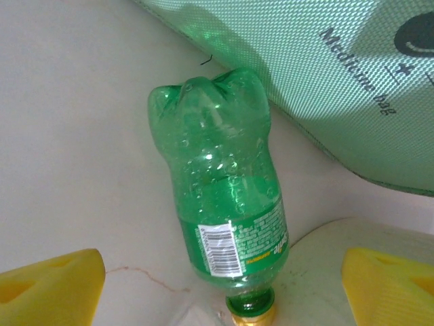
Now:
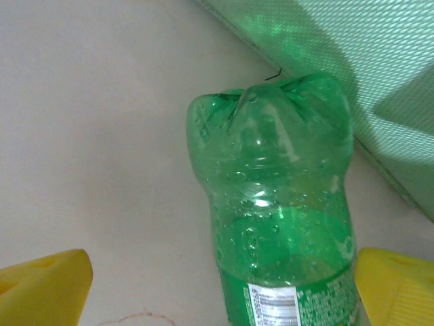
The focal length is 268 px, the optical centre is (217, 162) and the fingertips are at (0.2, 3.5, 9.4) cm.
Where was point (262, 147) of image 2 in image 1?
[200, 122]
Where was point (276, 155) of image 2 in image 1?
[210, 127]
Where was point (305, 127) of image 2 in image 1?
[229, 106]
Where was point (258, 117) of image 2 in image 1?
[195, 101]
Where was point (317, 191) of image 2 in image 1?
[243, 153]
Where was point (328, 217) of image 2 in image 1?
[252, 171]
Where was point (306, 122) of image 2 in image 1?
[229, 103]
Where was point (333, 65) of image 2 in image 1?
[249, 57]
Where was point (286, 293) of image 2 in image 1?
[225, 229]
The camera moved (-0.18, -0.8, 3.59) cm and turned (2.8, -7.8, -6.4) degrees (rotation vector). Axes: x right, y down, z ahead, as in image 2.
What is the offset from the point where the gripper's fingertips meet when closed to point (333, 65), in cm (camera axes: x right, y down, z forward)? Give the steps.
Same point in image 1: (249, 57)
Lens distortion: small
Without the rotation = (249, 57) rotated by (-2.8, 7.8, 6.4) degrees = (297, 75)
Disparity in x = 297 − 333 = -36 px
Pixels from centre = 297 − 217 = 80 px
Depth = (focal length × move right − pixels from centre × move ahead) ÷ disparity = (268 × (-0.18) − 80 × 3.59) ÷ (-36) = (-48.24 − 287.2) ÷ (-36) = -335.44 ÷ (-36) = 9.3 cm
Right of the camera = (x − centre x) × depth ÷ focal length = (333 − 217) × 9.3 ÷ 268 = 4.0 cm
Down from the camera = (y − centre y) × depth ÷ focal length = (65 − 162) × 9.3 ÷ 268 = -3.4 cm
Offset = (right, down, depth) − fingertips = (4.0, -3.4, 9.3) − (0.2, 3.5, 9.4) = (3.8, -6.9, -0.1) cm
Is that point where the fingertips would close? no
